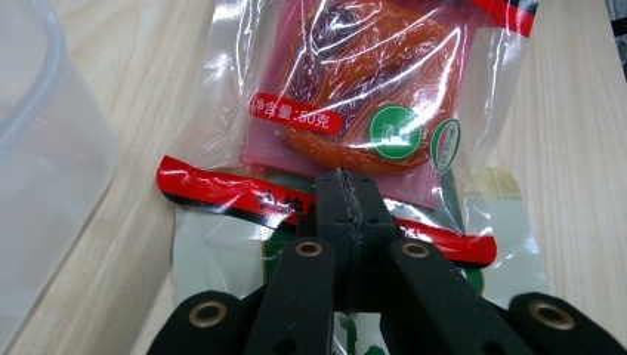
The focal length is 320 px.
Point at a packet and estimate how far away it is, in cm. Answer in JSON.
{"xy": [358, 85], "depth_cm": 8.9}
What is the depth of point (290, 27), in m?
0.09
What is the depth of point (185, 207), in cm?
9.4
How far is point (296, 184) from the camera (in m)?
0.09
